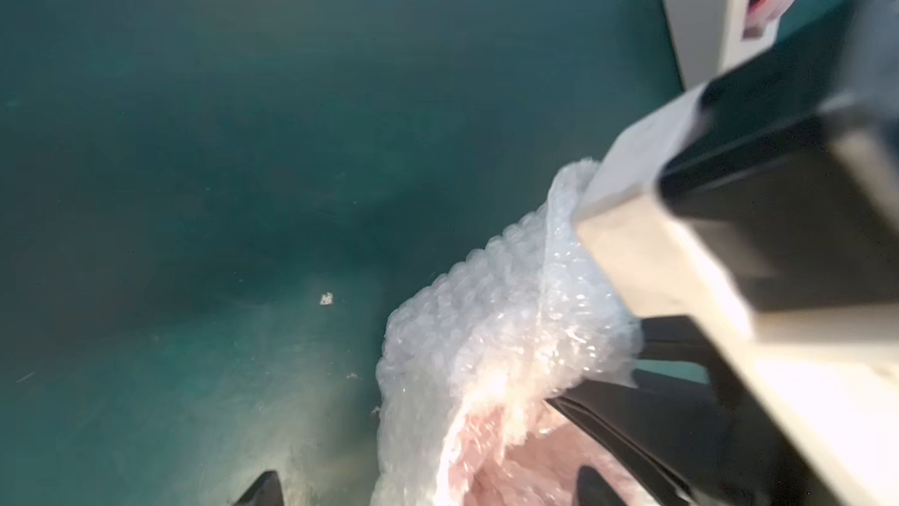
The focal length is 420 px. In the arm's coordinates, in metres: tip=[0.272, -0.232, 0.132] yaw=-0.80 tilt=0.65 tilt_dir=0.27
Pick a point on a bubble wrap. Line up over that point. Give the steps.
Bubble wrap: pixel (462, 455)
Spot straight below the gripper: (348, 347)
Gap right in the picture ≈ 0.029 m
Gap up in the picture ≈ -0.024 m
Picture right, in the arm's axes = (cos(yaw), sin(yaw)) = (cos(-0.80), sin(-0.80)) = (0.697, -0.717)
Picture up, in the arm's axes = (-sin(yaw), cos(yaw)) = (0.717, 0.697)
Move = gap right × picture right + gap up × picture up = 0.029 × (0.697, -0.717) + (-0.024) × (0.717, 0.697) = (0.003, -0.038) m
New position = tip + move = (0.272, -0.232) + (0.003, -0.038) = (0.275, -0.270) m
Length of the move = √(0.003² + (-0.038)²) = 0.038 m
Already lined up (within 0.02 m)? 0.038 ≥ 0.02, so no
